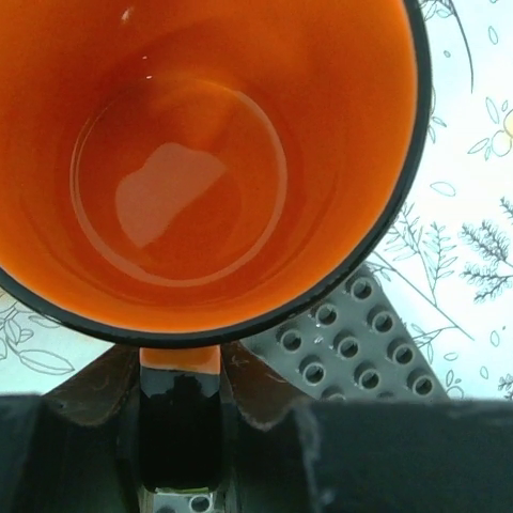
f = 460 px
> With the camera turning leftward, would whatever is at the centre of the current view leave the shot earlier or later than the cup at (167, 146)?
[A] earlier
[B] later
[A]
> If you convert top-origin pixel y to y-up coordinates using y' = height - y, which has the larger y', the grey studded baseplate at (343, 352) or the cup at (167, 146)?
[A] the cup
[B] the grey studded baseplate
[A]
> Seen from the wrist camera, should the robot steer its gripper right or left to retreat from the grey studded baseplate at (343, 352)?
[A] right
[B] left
[B]
